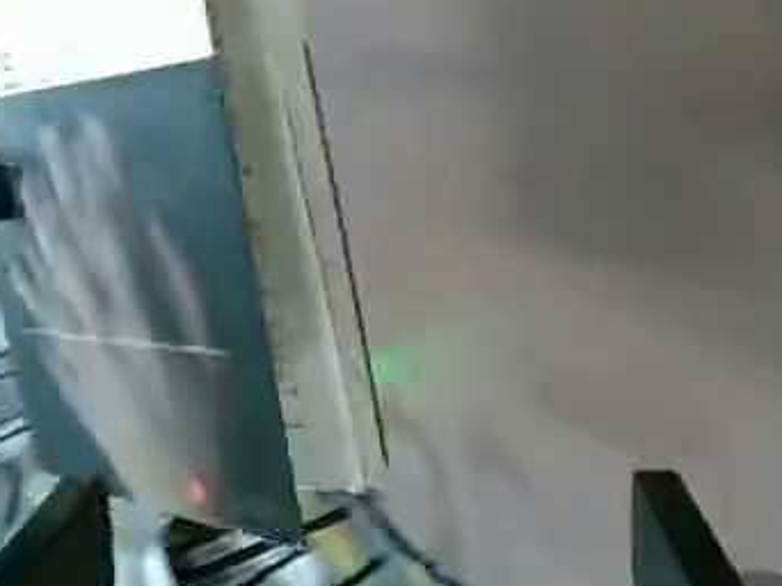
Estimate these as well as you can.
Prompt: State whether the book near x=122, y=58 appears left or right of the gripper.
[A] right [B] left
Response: [B]

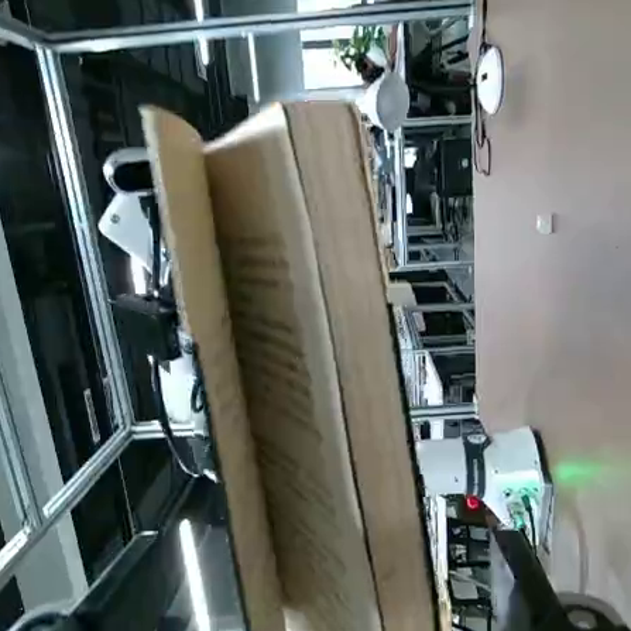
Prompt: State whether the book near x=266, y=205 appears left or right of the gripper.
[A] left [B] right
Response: [A]

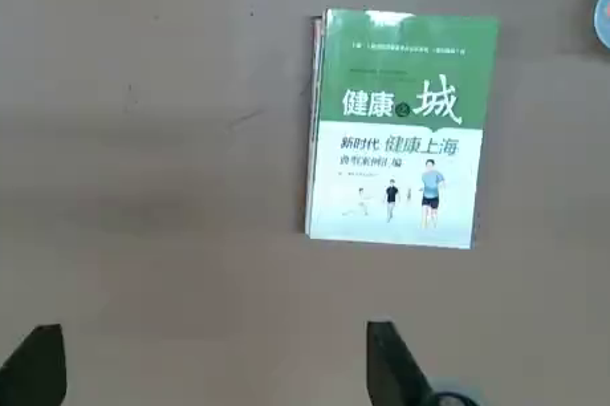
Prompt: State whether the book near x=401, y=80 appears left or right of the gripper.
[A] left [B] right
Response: [B]

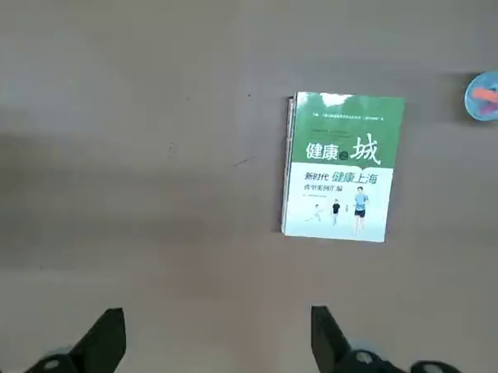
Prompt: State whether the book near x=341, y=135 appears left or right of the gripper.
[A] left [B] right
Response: [B]

